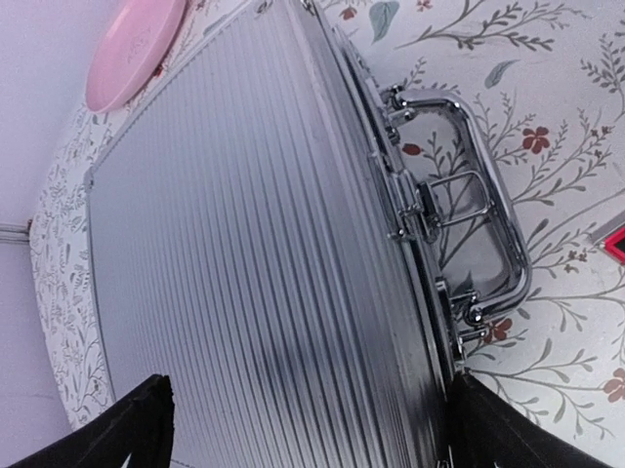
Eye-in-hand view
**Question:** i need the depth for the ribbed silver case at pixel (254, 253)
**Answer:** about 11.3 cm

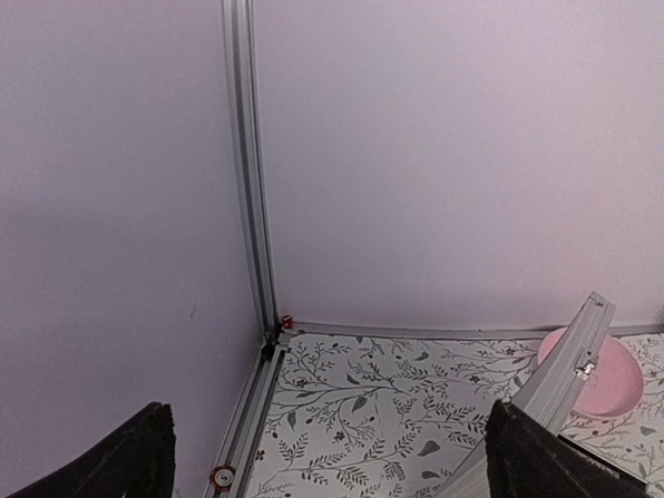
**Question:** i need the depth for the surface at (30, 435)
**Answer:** about 16.7 cm

